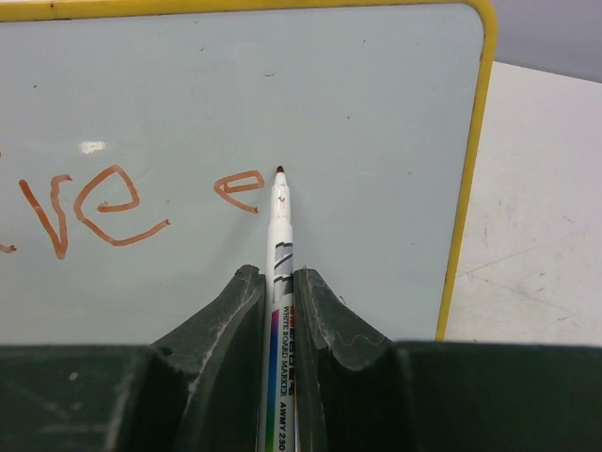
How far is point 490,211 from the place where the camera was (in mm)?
365

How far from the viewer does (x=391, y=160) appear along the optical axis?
0.176 m

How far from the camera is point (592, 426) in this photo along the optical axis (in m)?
0.029

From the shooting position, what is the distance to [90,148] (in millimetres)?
148

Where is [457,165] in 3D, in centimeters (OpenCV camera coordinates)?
(6.9, -2.7, 18.3)

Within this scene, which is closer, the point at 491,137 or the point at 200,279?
the point at 200,279

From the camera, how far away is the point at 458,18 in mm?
155

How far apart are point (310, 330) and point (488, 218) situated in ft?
1.043

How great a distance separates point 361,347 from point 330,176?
0.107m

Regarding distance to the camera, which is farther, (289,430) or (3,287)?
(3,287)

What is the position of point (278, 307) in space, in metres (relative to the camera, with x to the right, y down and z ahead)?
(-0.007, 0.026, 0.129)

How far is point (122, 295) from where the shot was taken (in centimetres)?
18.0

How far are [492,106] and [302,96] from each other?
37.2 cm

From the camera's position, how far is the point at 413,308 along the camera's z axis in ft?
0.709

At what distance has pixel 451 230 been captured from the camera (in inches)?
7.81

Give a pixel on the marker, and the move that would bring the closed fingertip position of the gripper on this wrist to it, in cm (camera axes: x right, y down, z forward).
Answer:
(278, 221), offset (0.0, -2.0, 0.6)

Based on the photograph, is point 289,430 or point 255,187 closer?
point 289,430

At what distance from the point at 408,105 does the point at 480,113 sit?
3.3 centimetres
